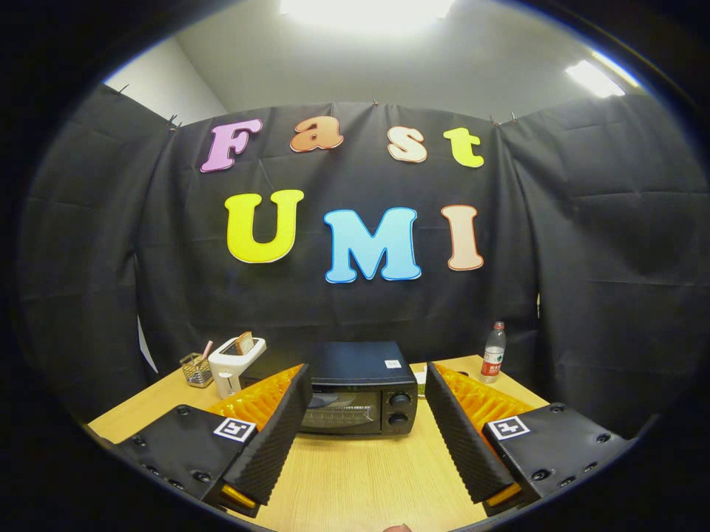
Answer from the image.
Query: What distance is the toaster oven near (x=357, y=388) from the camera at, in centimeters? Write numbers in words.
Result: Thirty-six centimetres
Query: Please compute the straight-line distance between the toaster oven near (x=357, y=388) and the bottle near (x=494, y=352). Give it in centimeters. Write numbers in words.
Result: Forty-five centimetres
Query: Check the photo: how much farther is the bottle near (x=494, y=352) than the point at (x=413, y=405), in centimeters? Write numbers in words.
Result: Twenty centimetres
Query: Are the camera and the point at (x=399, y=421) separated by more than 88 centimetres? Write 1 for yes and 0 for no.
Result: 0
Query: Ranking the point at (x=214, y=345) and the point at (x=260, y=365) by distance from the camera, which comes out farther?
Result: The point at (x=214, y=345)
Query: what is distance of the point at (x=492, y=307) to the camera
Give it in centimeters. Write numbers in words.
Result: Ninety centimetres
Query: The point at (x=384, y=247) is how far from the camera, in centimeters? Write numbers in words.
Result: Eighty-nine centimetres
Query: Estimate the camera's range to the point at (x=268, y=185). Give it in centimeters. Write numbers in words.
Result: Eighty-seven centimetres
